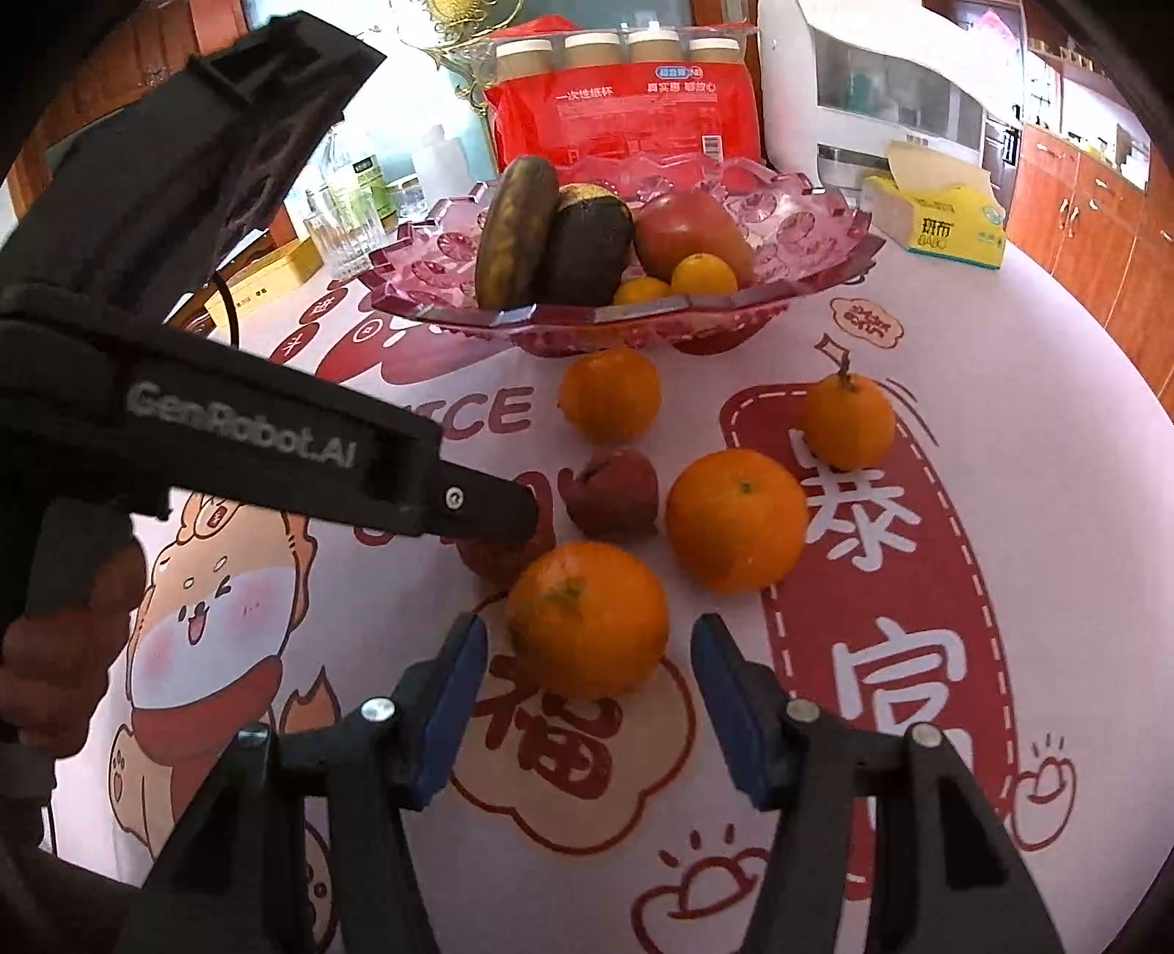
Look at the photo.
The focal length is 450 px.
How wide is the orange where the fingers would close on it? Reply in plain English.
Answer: roughly 4.2 centimeters
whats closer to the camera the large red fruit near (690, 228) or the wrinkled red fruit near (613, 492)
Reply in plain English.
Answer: The wrinkled red fruit, by the look of it.
